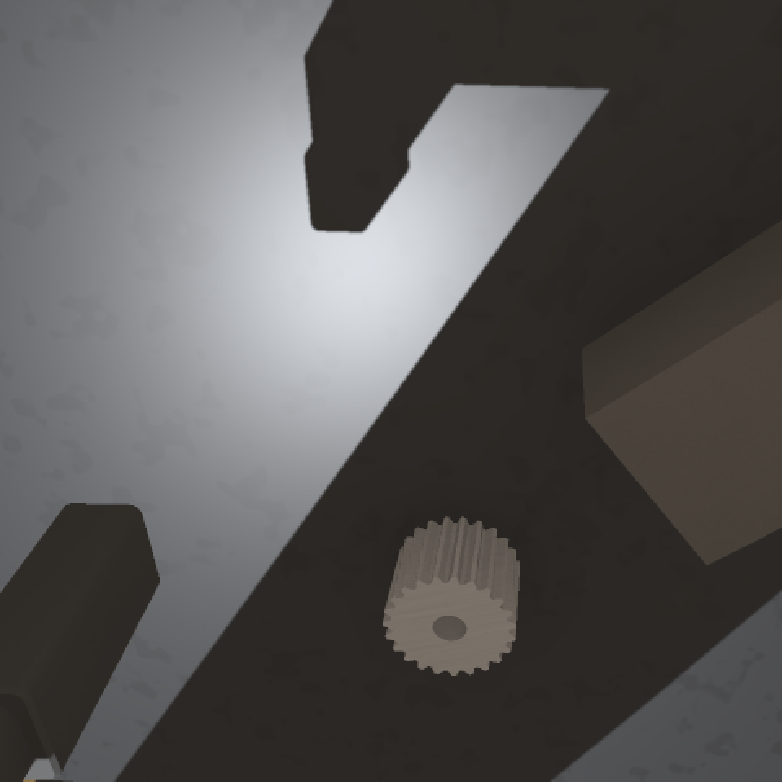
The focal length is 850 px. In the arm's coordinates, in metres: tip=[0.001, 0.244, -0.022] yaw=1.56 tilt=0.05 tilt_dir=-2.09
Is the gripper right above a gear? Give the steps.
Gear: at (458, 587)
Where the gripper would land: (526, 327)
Offset right in the picture ~ -0.013 m
Offset up in the picture ~ -0.054 m
Picture right, in the arm's axes = (cos(yaw), sin(yaw)) = (cos(1.56), sin(1.56)) = (0.011, 1.000)
Picture up, in the arm's axes = (-sin(yaw), cos(yaw)) = (-1.000, 0.011)
Move = offset right * picture right + offset up * picture up = -0.013 * (0.011, 1.000) + (-0.054) * (-1.000, 0.011) = (0.054, -0.014) m
Target = tip + move = (0.001, 0.244) + (0.054, -0.014) = (0.055, 0.230) m
Length of the move = sqrt(0.054**2 + (-0.014)**2) = 0.056 m
Lined up (within 0.02 m)? 0.056 >= 0.02, so no
